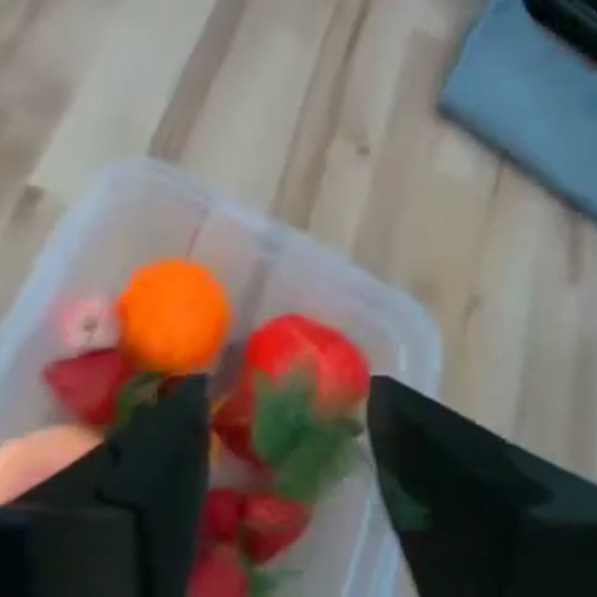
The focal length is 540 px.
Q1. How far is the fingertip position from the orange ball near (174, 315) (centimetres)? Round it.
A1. 13cm

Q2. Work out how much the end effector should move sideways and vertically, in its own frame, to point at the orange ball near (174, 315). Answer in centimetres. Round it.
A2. 4cm to the left, then 3cm down

